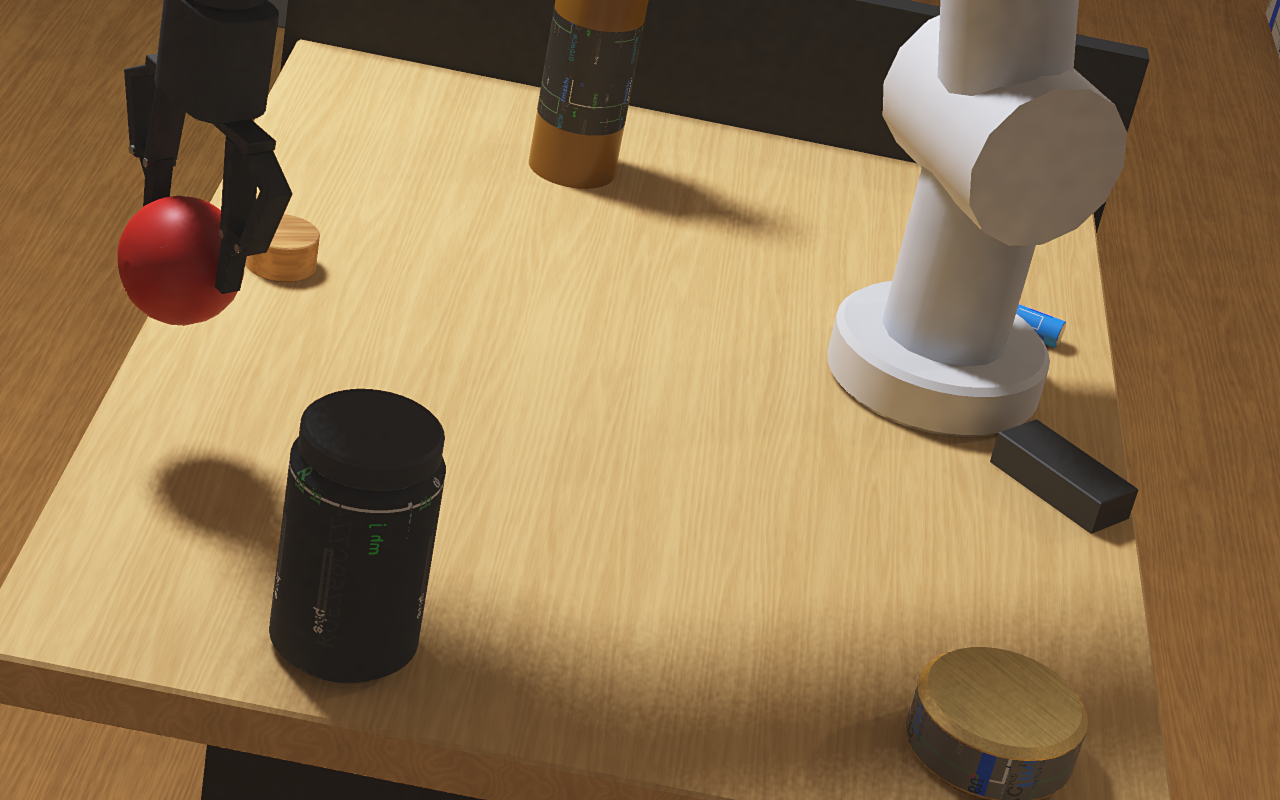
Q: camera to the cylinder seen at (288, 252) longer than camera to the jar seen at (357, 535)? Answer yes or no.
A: yes
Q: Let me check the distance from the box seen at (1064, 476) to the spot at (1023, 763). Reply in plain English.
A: The distance is about 0.9 feet.
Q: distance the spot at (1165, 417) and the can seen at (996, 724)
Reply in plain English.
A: I'd say 6.6 feet.
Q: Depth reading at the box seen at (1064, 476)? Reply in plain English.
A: 4.7 feet or so.
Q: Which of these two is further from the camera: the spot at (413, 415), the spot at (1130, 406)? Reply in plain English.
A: That would be the spot at (1130, 406).
